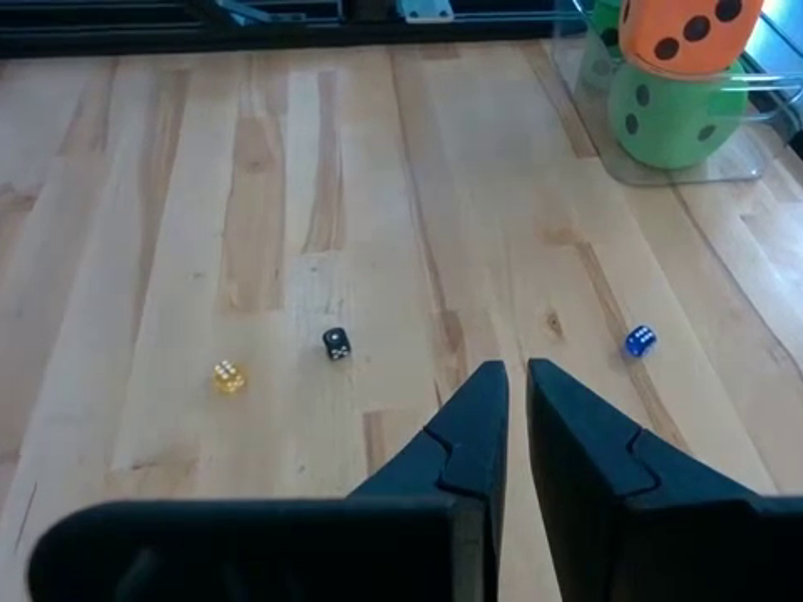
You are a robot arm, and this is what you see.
For the small die at (335, 340), what's the left/right correction for the gripper? No need to be exact.
Answer: 0.09 metres left.
The orange die at (685, 35): offset from the fingertips, in the hand frame? No need to be exact.
Answer: 0.13 metres right; 0.09 metres up; 0.32 metres forward.
fingertips to the tiny yellow die at (228, 373), forward component along the gripper's axis only? No need to be exact.
Answer: 0.19 metres.
